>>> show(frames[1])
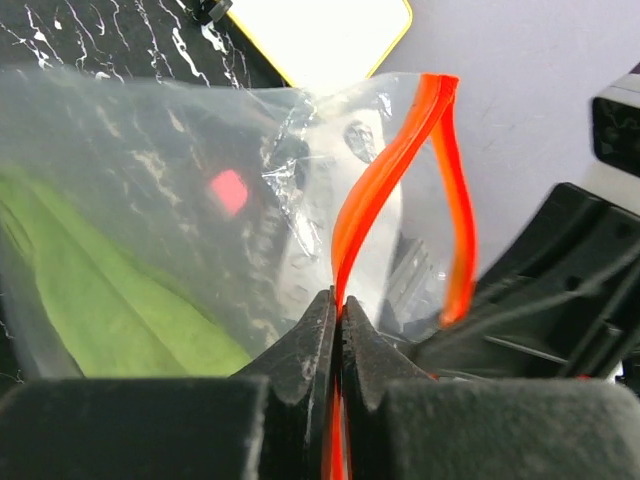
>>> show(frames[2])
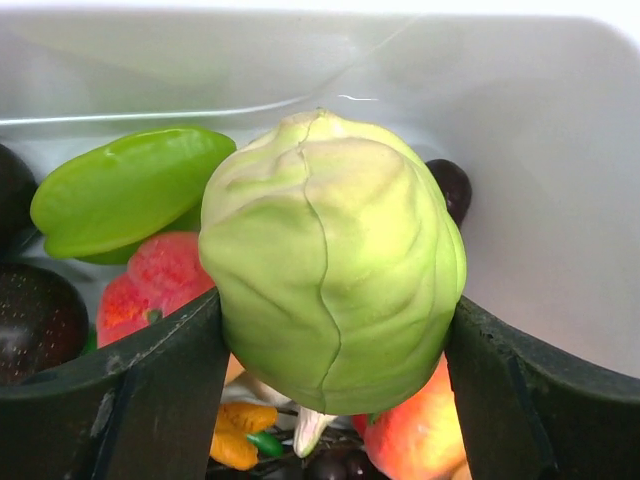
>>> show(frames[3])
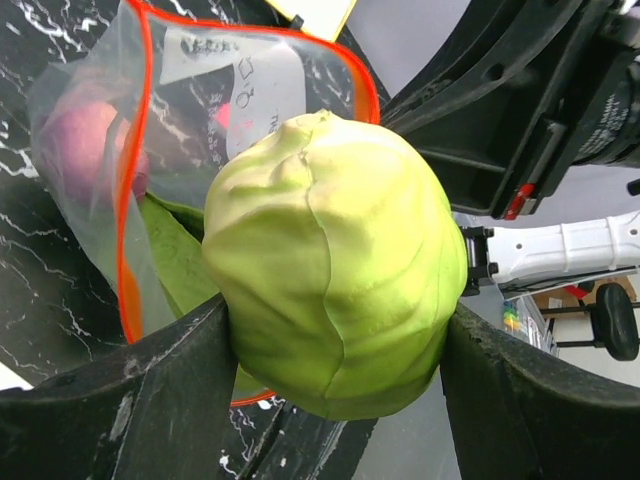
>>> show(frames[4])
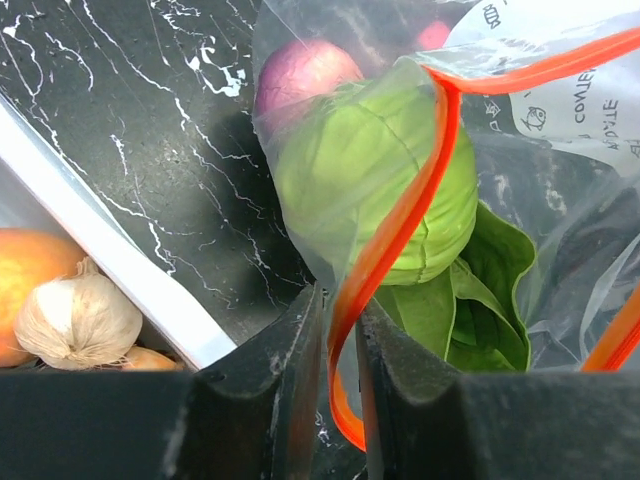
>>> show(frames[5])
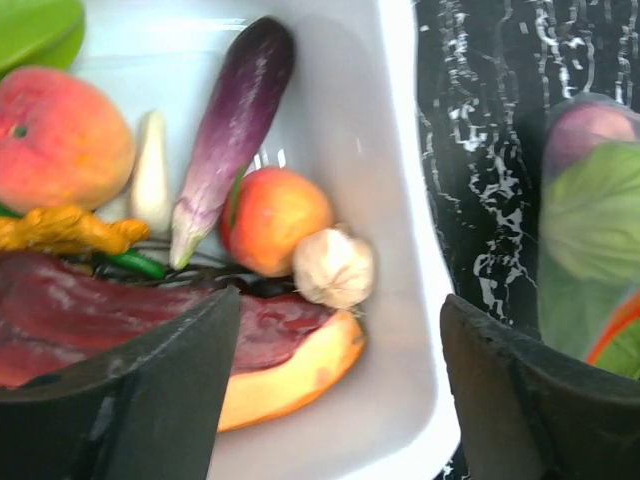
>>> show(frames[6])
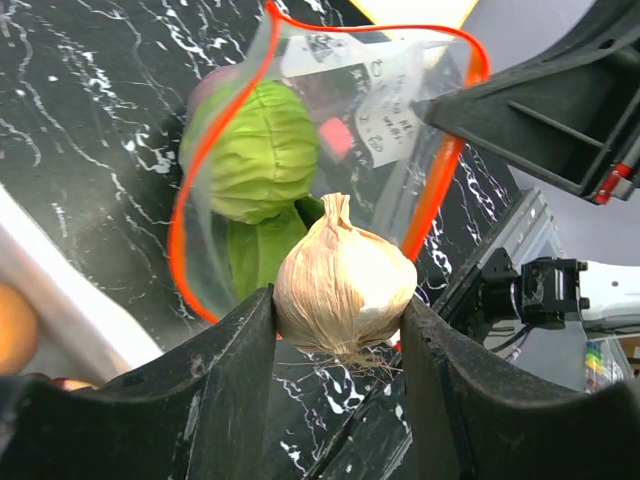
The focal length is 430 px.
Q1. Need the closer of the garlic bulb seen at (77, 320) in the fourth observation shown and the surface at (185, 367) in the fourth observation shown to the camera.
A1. garlic bulb seen at (77, 320) in the fourth observation shown

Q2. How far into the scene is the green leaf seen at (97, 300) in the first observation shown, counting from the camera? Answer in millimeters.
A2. 196

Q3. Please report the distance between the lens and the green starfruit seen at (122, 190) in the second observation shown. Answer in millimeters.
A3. 194

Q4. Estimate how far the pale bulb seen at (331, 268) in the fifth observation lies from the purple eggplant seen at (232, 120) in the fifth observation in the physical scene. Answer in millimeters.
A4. 115

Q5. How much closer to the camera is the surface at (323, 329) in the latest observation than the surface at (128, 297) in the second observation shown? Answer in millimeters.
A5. 68

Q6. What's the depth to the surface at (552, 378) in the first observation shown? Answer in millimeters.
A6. 208

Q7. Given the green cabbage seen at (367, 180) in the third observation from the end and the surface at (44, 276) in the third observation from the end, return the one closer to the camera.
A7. green cabbage seen at (367, 180) in the third observation from the end

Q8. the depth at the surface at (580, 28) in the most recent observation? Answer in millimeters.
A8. 210

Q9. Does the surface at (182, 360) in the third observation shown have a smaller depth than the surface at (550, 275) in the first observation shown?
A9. yes

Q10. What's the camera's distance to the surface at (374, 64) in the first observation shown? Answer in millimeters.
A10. 619

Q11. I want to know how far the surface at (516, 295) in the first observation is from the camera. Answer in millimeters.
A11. 196

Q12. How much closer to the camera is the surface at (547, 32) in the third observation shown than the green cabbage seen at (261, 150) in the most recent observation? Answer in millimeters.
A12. 111

